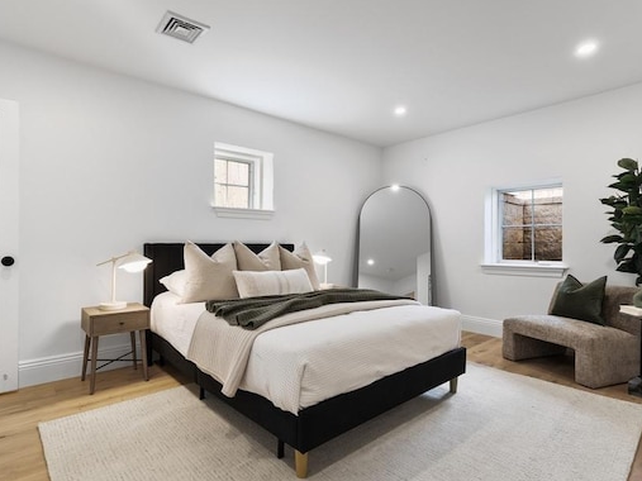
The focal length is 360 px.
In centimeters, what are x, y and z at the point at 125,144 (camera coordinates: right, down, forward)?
(-172, -84, 313)

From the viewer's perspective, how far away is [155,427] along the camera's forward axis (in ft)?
6.89

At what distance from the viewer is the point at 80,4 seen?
221cm

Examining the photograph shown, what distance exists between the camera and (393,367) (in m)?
2.09

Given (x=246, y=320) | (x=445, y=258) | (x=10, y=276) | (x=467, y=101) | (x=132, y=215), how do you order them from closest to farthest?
(x=246, y=320)
(x=10, y=276)
(x=132, y=215)
(x=467, y=101)
(x=445, y=258)

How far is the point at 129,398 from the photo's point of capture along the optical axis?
2499 millimetres

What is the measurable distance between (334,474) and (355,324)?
765 millimetres

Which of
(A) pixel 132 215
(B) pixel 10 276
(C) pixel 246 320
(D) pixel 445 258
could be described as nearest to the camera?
(C) pixel 246 320

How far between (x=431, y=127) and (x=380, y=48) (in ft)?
6.80

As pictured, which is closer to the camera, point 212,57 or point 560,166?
point 212,57

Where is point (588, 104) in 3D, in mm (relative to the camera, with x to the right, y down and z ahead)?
(2644, -1349, 3691)

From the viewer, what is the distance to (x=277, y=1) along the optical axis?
7.26 ft

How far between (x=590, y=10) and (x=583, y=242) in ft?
7.22

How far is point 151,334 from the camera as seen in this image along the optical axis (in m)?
3.11

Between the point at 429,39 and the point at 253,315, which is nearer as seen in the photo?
the point at 253,315

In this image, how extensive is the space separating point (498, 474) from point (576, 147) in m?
3.37

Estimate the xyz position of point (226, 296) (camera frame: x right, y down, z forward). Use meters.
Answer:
(-0.79, 0.47, 2.94)

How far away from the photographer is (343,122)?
4.41 metres

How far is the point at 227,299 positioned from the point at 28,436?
1.42 metres

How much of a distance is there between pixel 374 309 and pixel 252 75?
2251mm

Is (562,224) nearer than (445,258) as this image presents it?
Yes

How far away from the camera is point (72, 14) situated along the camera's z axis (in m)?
2.31

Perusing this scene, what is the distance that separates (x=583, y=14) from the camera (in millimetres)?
2378
